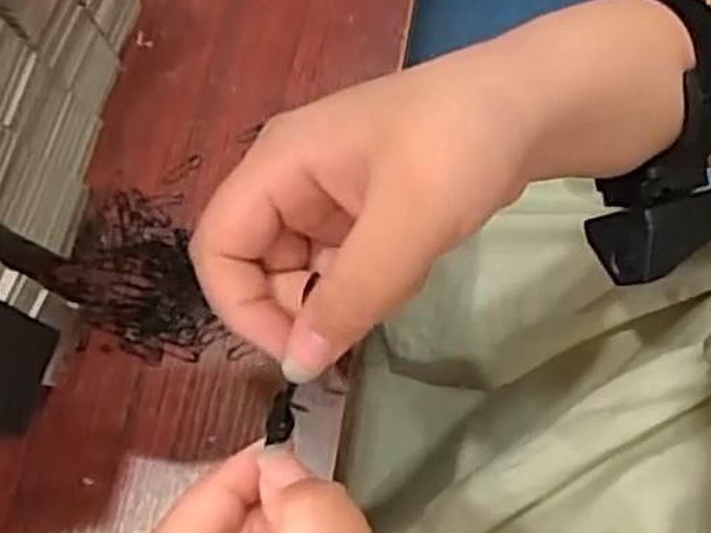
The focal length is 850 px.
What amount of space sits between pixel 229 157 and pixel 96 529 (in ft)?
0.509

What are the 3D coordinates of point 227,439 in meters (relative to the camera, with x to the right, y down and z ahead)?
(-0.048, 0.066, 0.354)

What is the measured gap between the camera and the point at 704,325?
1.391 feet

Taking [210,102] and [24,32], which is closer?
[24,32]

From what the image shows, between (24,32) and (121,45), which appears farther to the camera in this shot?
(121,45)

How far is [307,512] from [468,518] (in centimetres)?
23.3

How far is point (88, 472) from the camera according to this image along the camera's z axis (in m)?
0.351

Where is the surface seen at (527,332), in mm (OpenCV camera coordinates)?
(105, 40, 511)

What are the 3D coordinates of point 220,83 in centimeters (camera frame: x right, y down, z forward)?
(-6.1, -8.5, 40.0)

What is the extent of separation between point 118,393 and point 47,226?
72 mm

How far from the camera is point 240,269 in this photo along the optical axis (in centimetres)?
25.9

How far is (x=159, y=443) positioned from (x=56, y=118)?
5.41 inches

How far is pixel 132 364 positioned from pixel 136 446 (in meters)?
0.032

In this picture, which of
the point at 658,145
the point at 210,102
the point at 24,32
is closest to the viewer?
the point at 658,145

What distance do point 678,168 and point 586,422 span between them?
149 millimetres

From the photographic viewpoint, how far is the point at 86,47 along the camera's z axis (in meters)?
0.387

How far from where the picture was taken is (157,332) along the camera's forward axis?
0.367 meters

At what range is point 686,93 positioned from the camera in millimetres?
294

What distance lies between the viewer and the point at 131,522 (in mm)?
344

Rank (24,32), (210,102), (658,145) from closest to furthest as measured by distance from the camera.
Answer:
1. (658,145)
2. (24,32)
3. (210,102)

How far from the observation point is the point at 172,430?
35.5 cm

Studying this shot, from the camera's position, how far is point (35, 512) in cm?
34.8
